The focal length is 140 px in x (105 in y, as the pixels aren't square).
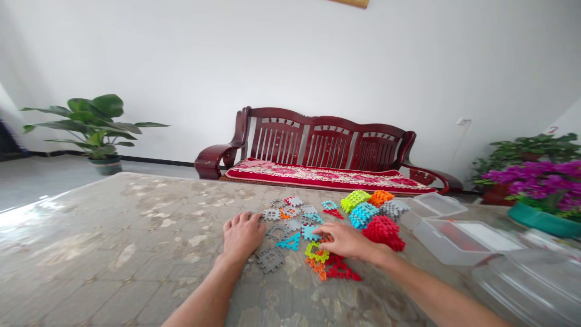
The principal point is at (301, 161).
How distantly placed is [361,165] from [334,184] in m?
0.683

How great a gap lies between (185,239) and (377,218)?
491 mm

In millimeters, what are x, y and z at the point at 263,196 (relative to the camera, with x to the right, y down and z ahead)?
(-148, 181, 550)

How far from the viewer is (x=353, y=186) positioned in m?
1.004

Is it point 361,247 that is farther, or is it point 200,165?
point 200,165

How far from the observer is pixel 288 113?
1.288 metres

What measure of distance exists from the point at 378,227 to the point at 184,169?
2142 mm

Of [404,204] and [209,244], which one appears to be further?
[404,204]

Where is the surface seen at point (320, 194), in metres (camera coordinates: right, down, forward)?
(0.085, 0.191, 0.628)

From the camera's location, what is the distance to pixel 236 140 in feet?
4.223

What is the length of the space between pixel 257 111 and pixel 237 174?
75.2 cm

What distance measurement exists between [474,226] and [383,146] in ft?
3.988

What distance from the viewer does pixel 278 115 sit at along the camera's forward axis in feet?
4.172

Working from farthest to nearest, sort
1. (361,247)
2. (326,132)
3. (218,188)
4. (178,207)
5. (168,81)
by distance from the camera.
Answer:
(168,81) > (326,132) > (218,188) > (178,207) > (361,247)

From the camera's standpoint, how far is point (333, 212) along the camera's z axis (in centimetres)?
51.1

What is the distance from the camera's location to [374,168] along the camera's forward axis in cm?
154.5

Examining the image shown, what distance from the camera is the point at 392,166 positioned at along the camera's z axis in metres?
1.535

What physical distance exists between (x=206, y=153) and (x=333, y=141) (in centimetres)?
105.4

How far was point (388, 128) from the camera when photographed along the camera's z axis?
4.765 ft

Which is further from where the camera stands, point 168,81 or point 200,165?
point 168,81

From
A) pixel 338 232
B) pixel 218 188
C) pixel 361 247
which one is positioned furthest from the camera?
pixel 218 188

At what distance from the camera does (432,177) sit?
1.205 m

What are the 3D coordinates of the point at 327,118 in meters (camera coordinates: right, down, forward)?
(0.246, -0.538, 1.356)
